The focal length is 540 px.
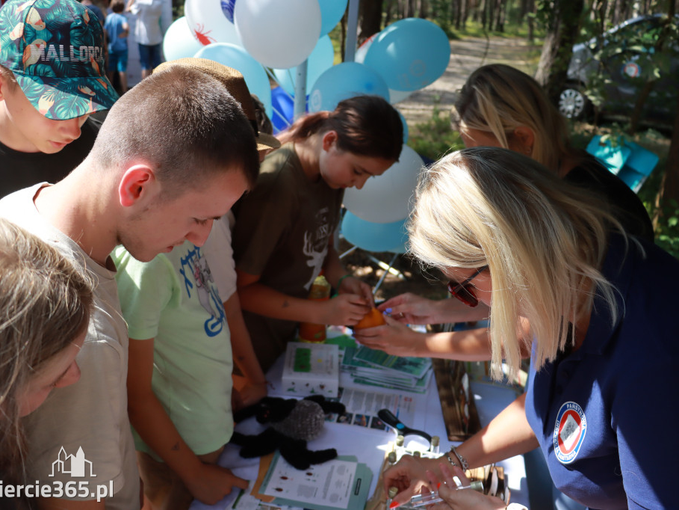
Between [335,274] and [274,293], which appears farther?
[335,274]

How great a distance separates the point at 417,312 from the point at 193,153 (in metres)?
1.31

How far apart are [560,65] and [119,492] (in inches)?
237

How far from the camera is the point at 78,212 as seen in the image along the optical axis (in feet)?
3.40

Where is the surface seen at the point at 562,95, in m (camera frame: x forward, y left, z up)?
(7.84, -3.24, 2.32)

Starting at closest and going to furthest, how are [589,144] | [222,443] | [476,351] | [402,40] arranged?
[222,443] → [476,351] → [402,40] → [589,144]

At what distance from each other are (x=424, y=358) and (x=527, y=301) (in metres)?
1.06

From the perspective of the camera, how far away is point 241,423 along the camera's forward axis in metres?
1.79

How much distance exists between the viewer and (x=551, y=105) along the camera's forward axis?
2.21 m

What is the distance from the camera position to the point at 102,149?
1.07 m

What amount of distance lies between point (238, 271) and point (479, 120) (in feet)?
3.67

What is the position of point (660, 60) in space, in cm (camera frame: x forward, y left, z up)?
(323, -192, 116)

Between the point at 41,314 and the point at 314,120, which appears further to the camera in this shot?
the point at 314,120

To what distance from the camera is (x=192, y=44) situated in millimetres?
3324

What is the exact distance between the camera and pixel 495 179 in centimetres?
124

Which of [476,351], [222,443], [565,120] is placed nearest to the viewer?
[222,443]

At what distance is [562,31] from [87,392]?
622 cm

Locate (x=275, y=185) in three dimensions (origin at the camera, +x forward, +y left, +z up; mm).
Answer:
(1847, 222, 238)

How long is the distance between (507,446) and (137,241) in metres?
1.20

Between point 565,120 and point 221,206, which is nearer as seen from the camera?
point 221,206

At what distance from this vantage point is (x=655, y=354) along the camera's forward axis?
1053 millimetres

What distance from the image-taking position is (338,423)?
1.83 m

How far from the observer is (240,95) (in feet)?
5.68
